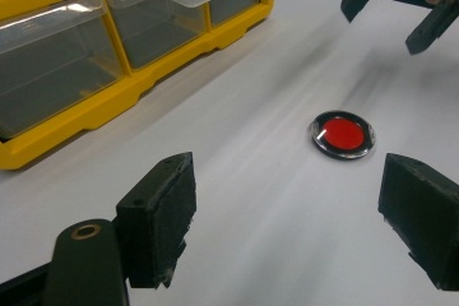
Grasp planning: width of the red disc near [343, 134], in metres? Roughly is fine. about 0.04 metres
